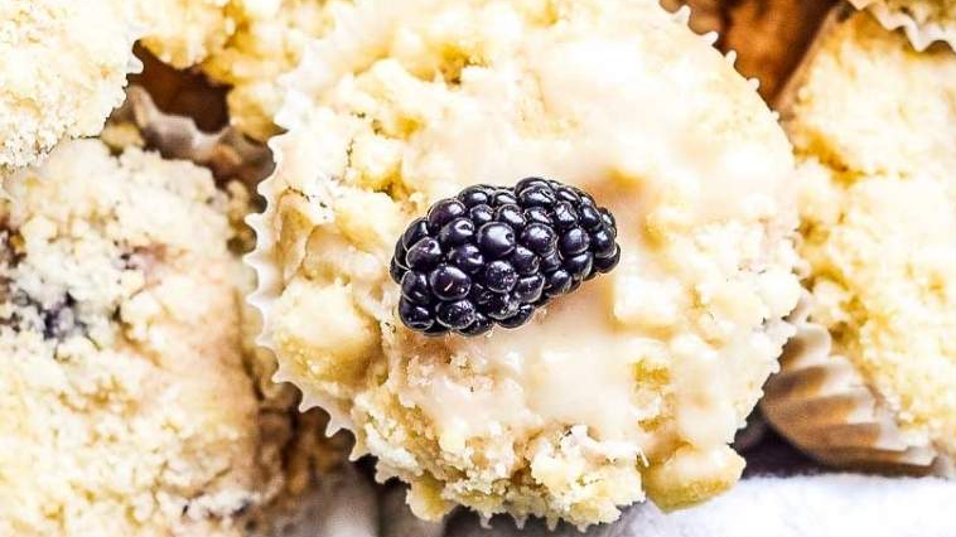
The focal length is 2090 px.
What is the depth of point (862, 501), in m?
0.285
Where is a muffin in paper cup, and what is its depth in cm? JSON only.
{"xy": [508, 125], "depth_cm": 26.0}
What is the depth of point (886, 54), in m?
0.286
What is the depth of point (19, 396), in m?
0.265
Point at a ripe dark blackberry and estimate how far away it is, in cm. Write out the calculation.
Position in the image: (498, 256)
Edges: (402, 289), (612, 216)
Apparent size = √((612 − 402)² + (289 − 216)²) = 222 px
Real size ≈ 2.6 cm
Depth = focal length × real size ÷ apparent size = 2090 × 2.6 ÷ 222 = 24.5 cm
